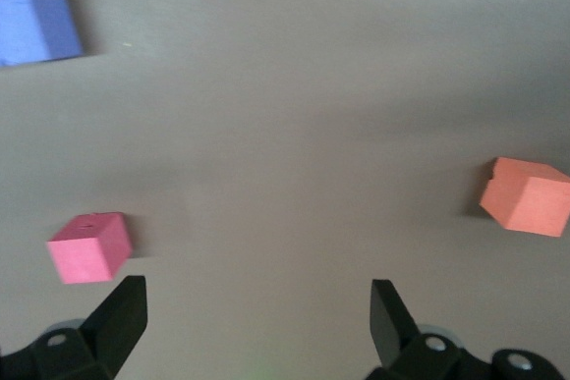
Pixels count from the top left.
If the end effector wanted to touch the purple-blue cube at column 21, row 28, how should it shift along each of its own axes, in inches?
left 9.1in, up 6.4in and forward 7.7in
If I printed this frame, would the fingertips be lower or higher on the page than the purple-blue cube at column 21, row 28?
lower
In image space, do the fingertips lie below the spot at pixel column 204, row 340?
no
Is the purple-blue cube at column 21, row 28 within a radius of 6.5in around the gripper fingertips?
no
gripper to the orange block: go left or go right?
right
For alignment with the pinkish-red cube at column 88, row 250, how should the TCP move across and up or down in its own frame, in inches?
left 8.3in and down 2.7in
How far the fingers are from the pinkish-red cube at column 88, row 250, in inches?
13.4in
